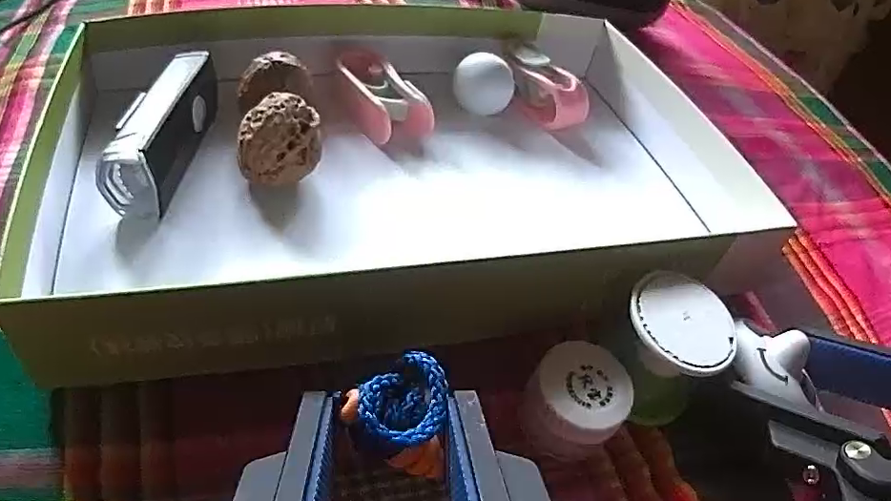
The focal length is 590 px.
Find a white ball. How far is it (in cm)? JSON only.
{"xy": [481, 82], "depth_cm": 23.1}
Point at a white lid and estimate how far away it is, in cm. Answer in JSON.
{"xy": [682, 323], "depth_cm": 14.0}
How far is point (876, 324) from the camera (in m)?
0.20
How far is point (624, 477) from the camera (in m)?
0.14
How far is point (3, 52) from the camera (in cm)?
24.6
